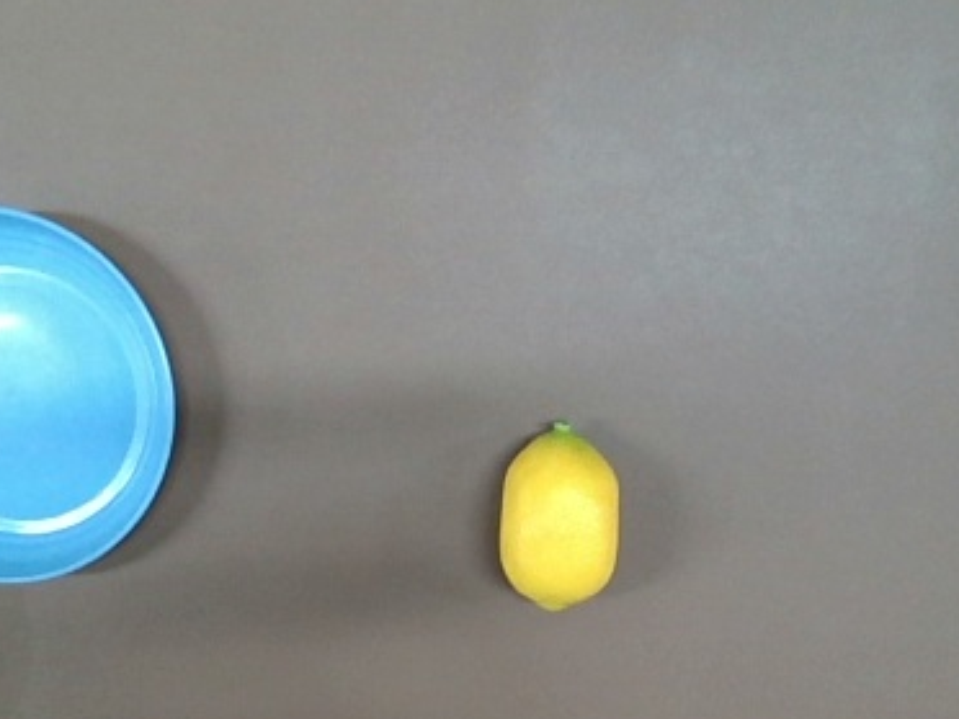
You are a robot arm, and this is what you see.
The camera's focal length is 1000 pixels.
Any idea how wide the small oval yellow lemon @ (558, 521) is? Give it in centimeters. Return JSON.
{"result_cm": 5.8}
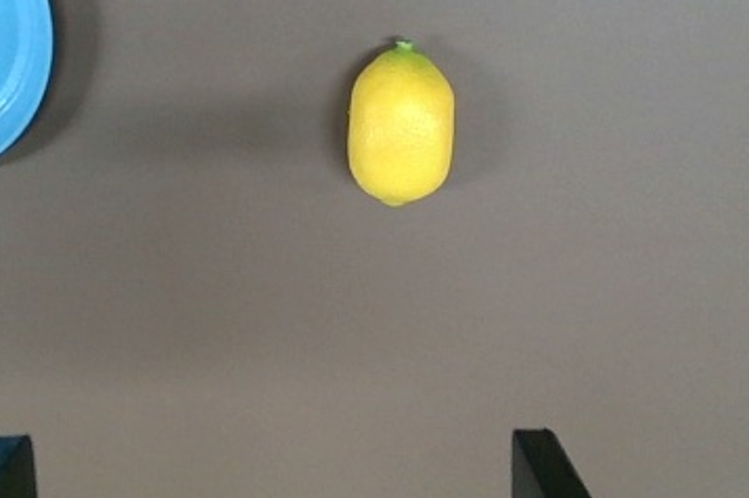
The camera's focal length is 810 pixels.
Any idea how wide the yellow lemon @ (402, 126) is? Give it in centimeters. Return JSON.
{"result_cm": 5.7}
